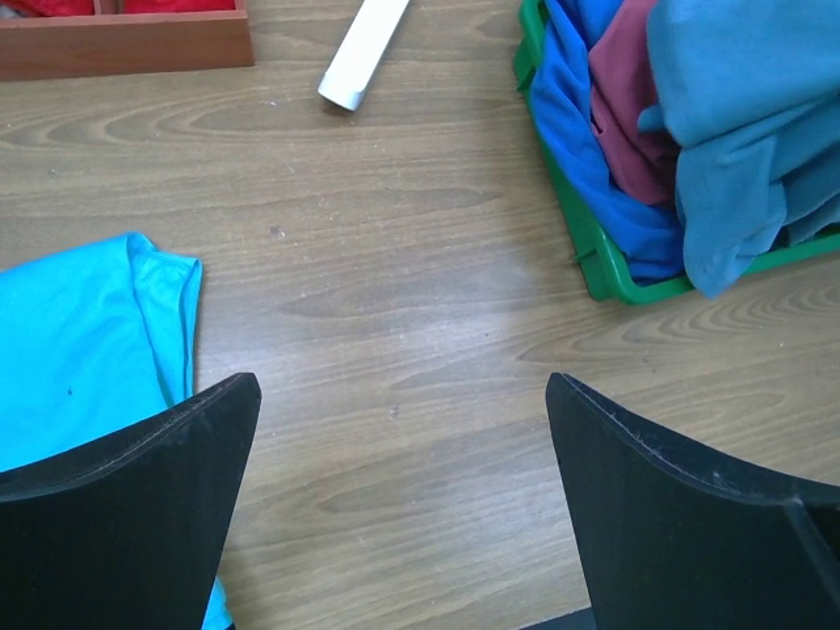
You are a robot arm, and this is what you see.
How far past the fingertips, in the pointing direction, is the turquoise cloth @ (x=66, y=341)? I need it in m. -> Around 0.104 m to go.
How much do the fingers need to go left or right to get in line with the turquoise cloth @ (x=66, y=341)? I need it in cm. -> Just about 20.6 cm left.
